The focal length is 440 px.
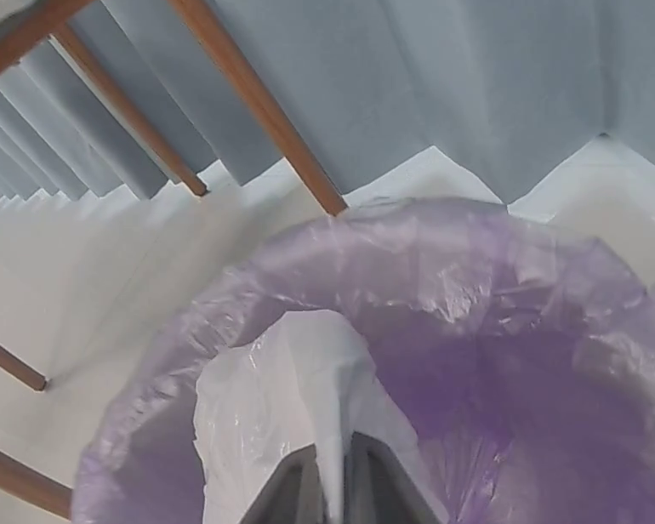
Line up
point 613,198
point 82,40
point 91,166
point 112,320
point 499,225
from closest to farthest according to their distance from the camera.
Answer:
1. point 499,225
2. point 613,198
3. point 82,40
4. point 112,320
5. point 91,166

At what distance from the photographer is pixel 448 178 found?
0.52 metres

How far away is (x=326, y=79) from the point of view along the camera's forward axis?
44.2 cm

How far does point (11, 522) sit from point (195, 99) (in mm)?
666

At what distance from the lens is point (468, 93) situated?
0.34 metres

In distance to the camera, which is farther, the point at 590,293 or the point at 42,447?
the point at 42,447

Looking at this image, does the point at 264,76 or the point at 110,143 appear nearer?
the point at 264,76

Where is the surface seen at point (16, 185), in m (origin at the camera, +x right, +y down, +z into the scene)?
(-0.975, -0.224, 1.195)

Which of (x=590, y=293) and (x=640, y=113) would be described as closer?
(x=590, y=293)

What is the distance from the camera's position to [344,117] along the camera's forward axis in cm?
47.6

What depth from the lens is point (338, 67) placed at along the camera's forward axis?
0.44 metres

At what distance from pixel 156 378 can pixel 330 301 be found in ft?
0.29

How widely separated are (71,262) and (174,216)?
0.950 ft

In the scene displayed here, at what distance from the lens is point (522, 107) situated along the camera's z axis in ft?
1.14

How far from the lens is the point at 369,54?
43.7 cm

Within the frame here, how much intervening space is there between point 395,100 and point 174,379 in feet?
1.32

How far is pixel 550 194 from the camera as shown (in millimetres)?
440

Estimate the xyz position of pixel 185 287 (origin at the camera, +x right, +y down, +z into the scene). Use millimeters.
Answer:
(-211, 38, 636)

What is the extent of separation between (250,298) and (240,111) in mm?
449

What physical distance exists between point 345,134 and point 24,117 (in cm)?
65.6

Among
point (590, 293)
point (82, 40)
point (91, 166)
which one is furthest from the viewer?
point (91, 166)

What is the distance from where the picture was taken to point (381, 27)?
41.9cm

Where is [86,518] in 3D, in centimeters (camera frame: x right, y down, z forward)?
(-10.1, 10.9, 15.9)
